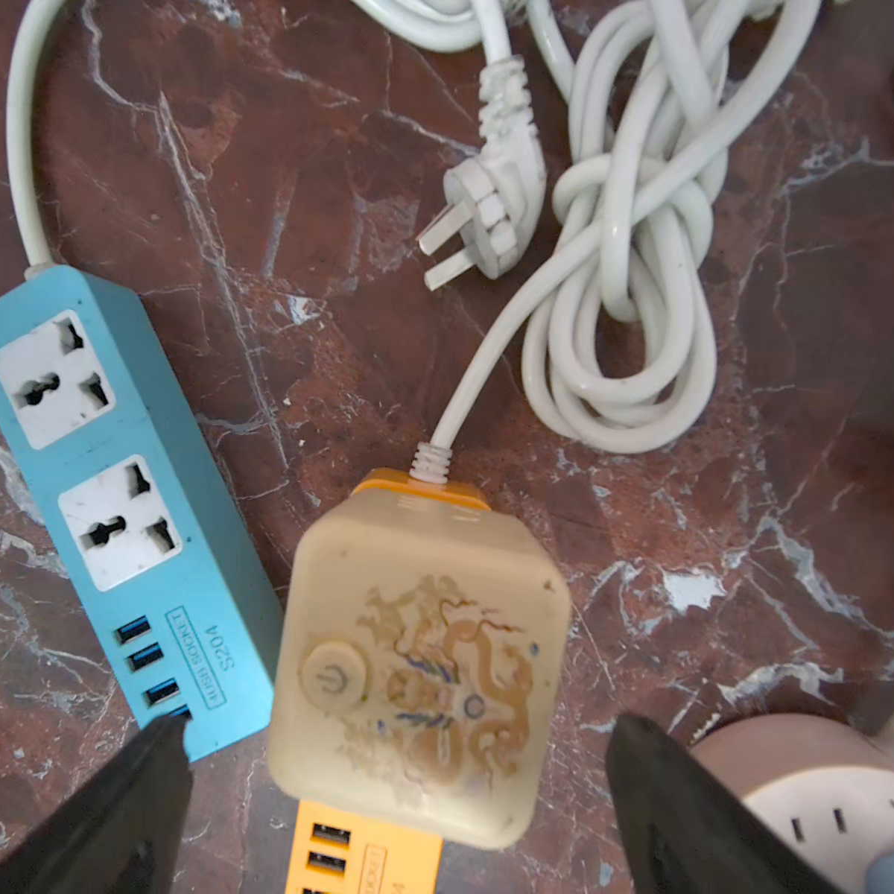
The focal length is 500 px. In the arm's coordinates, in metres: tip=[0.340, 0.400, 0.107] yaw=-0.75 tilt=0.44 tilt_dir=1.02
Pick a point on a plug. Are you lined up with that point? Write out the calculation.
Plug: at (420, 681)
Spot straight below the gripper: (403, 725)
Gap right in the image ≈ 0.003 m
Gap up in the image ≈ 0.008 m
Image right, in the arm's axes = (cos(yaw), sin(yaw)) = (cos(-0.75), sin(-0.75)) = (0.732, -0.682)
Image up, in the arm's axes = (-sin(yaw), cos(yaw)) = (0.682, 0.732)
Move = gap right × image right + gap up × image up = 0.003 × (0.732, -0.682) + 0.008 × (0.682, 0.732) = (0.008, 0.004) m
New position = tip + move = (0.340, 0.400) + (0.008, 0.004) = (0.348, 0.404) m
Distance to move = √(0.008² + 0.004²) = 0.009 m
Lined up (within 0.02 m)? 0.009 < 0.02, so yes
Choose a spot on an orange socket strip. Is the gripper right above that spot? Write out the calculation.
Orange socket strip: at (365, 851)
Spot straight below the gripper: (403, 725)
Gap right in the image ≈ -0.018 m
Gap up in the image ≈ -0.076 m
Image right, in the arm's axes = (cos(yaw), sin(yaw)) = (cos(-0.75), sin(-0.75)) = (0.732, -0.682)
Image up, in the arm's axes = (-sin(yaw), cos(yaw)) = (0.682, 0.732)
Move = gap right × image right + gap up × image up = -0.018 × (0.732, -0.682) + (-0.076) × (0.682, 0.732) = (-0.065, -0.043) m
New position = tip + move = (0.340, 0.400) + (-0.065, -0.043) = (0.275, 0.357) m
Distance to move = √((-0.065)² + (-0.043)²) = 0.078 m
Lined up (within 0.02 m)? 0.078 ≥ 0.02, so no
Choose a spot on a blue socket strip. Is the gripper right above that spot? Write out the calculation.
Blue socket strip: at (117, 495)
Spot straight below the gripper: (403, 725)
Gap right in the image ≈ -0.101 m
Gap up in the image ≈ 0.034 m
Image right, in the arm's axes = (cos(yaw), sin(yaw)) = (cos(-0.75), sin(-0.75)) = (0.732, -0.682)
Image up, in the arm's axes = (-sin(yaw), cos(yaw)) = (0.682, 0.732)
Move = gap right × image right + gap up × image up = -0.101 × (0.732, -0.682) + 0.034 × (0.682, 0.732) = (-0.051, 0.094) m
New position = tip + move = (0.340, 0.400) + (-0.051, 0.094) = (0.289, 0.494) m
Distance to move = √((-0.051)² + 0.094²) = 0.107 m
Lined up (within 0.02 m)? 0.107 ≥ 0.02, so no
